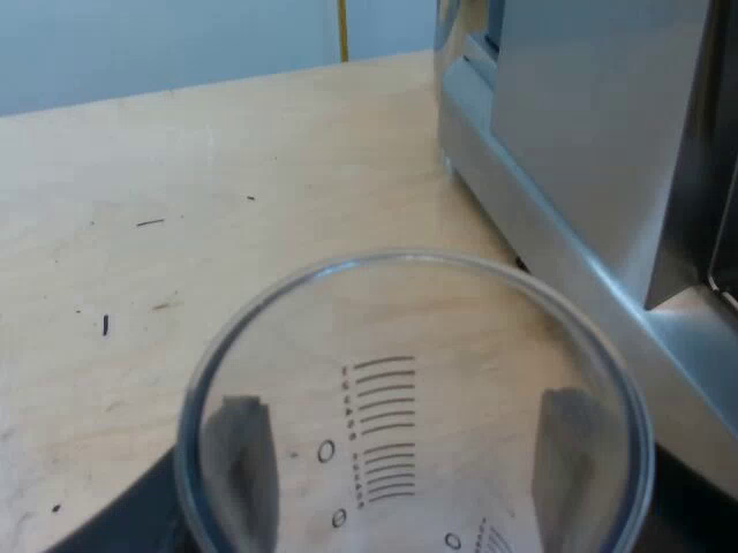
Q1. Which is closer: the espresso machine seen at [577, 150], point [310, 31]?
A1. the espresso machine seen at [577, 150]

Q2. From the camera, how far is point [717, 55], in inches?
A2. 6.5 inches

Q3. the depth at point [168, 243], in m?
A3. 0.323 meters

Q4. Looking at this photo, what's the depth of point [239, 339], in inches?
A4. 3.8 inches

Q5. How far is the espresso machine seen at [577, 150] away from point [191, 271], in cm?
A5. 17.1 centimeters

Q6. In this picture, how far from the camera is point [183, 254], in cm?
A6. 31.7 centimeters

